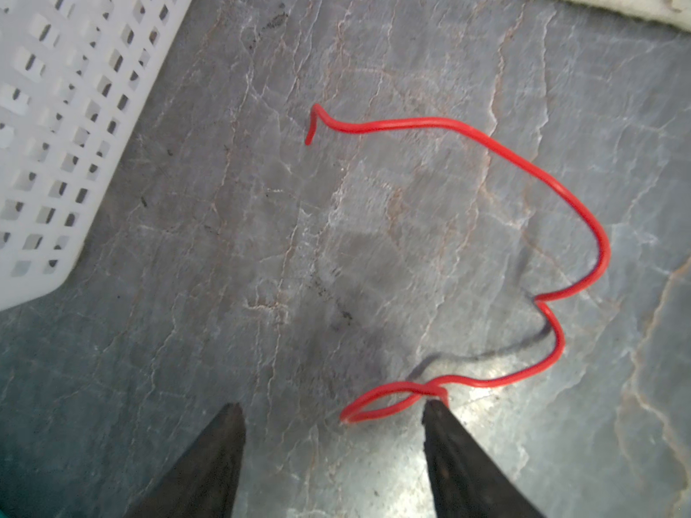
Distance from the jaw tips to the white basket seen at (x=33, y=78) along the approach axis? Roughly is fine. 39 mm
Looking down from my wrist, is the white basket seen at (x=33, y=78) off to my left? yes
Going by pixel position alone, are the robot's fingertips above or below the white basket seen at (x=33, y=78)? below
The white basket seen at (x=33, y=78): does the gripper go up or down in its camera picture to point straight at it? up
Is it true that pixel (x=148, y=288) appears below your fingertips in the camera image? no
